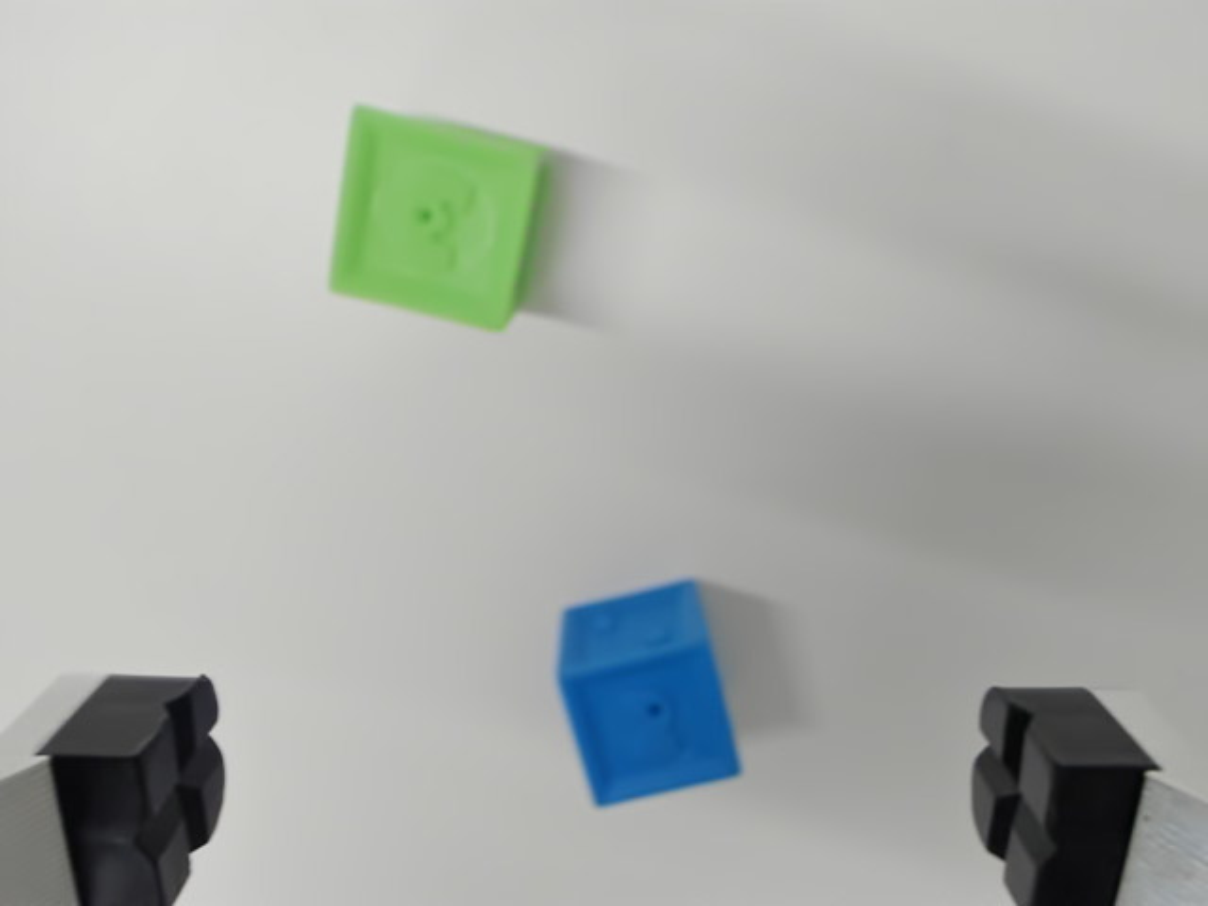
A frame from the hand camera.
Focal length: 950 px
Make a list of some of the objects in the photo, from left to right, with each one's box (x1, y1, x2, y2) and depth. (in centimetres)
green cube: [330, 108, 545, 330], 28.8 cm
blue cube: [559, 581, 740, 806], 32.3 cm

